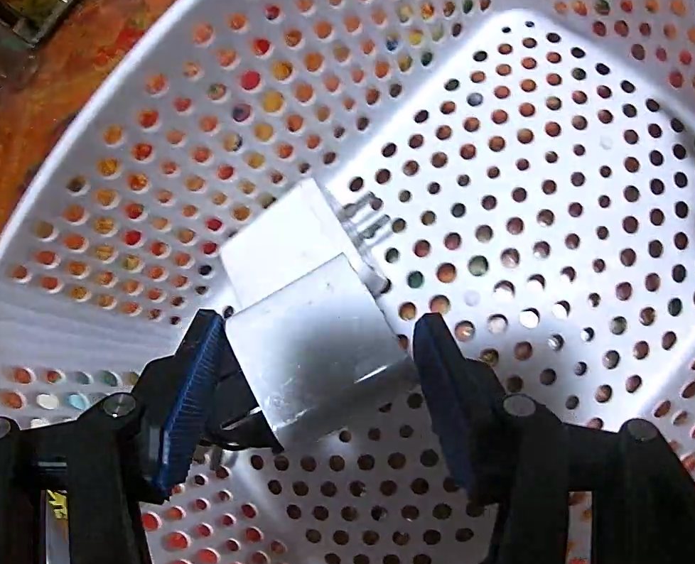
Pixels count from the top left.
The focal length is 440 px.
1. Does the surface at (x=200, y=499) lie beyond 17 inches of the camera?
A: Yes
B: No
B
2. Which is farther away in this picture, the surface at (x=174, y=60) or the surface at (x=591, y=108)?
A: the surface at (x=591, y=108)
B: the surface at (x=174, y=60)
A
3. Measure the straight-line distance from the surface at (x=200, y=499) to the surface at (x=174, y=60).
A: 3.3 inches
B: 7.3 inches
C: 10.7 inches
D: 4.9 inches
B
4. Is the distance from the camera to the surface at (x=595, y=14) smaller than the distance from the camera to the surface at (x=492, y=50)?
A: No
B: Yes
B
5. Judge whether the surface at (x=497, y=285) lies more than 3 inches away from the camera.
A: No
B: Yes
B
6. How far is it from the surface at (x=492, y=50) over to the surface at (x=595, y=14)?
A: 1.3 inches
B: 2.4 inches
B
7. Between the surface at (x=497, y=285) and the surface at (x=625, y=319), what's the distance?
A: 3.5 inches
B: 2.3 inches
B
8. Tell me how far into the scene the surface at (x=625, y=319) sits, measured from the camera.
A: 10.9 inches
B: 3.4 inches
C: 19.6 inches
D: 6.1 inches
D
